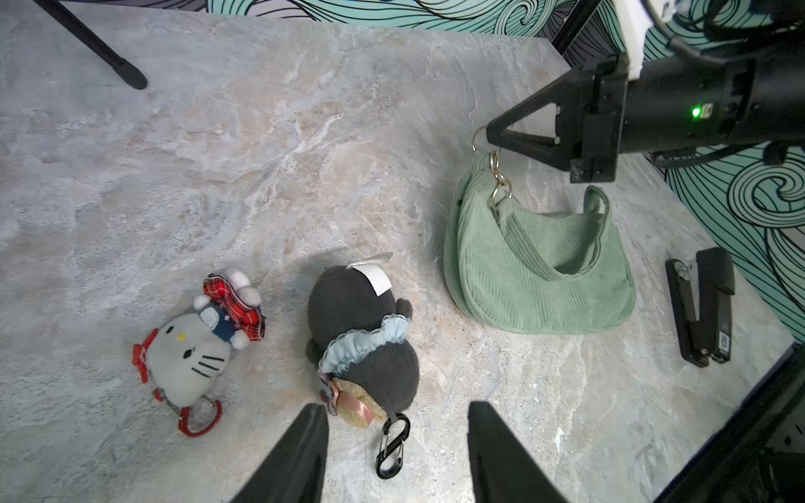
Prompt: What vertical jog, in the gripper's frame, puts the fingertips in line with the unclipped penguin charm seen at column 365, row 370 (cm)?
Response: It's 6.7 centimeters down in the gripper's frame.

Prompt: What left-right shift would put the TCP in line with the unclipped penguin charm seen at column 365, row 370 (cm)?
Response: 2.2 centimeters left.

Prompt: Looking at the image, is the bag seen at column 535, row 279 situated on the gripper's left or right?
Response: Right.

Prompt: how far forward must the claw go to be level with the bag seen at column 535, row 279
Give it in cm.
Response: 20.5 centimeters from the fingertips.

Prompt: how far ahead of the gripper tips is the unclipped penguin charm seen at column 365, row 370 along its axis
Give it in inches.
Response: Around 3.1 inches to go.

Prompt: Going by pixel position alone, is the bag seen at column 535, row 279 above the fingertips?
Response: Yes.

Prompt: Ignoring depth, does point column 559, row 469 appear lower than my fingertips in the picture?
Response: Yes.

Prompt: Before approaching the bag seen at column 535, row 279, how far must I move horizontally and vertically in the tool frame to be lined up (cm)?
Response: It's 15.3 centimeters right and 7.4 centimeters down in the gripper's frame.

